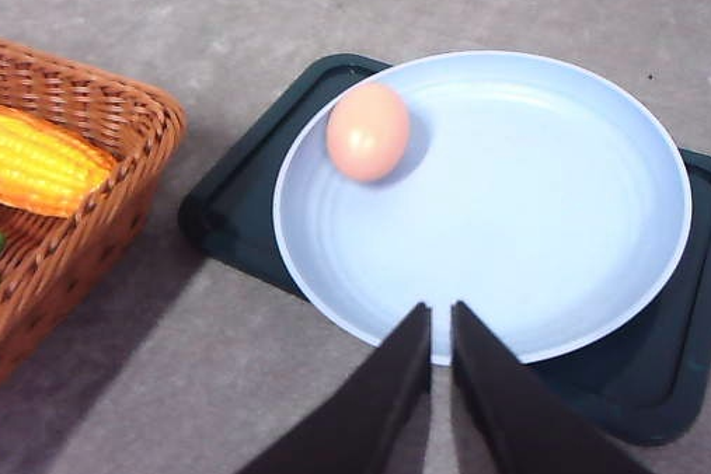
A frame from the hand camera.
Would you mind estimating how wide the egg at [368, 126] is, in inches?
Approximately 1.6 inches.

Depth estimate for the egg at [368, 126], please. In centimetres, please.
Roughly 31.6 centimetres.

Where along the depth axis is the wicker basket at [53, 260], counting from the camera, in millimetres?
249 millimetres or so.

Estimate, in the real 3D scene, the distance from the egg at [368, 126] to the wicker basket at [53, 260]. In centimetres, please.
Around 14.5 centimetres.

